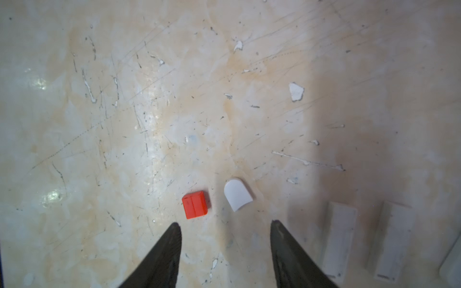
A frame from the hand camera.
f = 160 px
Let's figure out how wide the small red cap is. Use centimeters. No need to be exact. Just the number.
2
